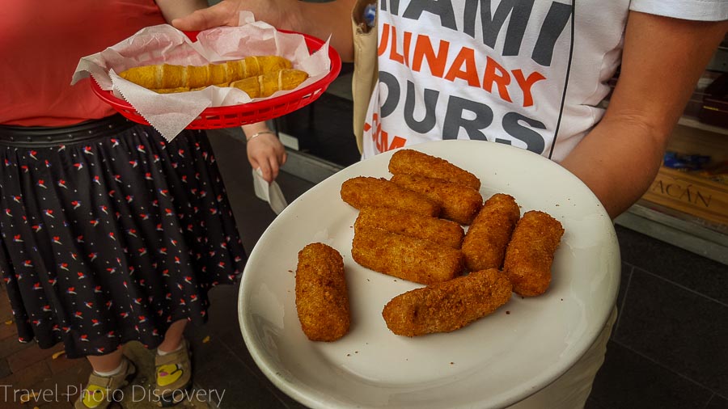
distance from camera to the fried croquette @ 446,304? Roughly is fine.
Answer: 445 millimetres
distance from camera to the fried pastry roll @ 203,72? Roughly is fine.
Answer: 657 millimetres
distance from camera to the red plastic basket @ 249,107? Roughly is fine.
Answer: 561 millimetres
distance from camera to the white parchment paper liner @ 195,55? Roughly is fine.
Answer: 690 millimetres
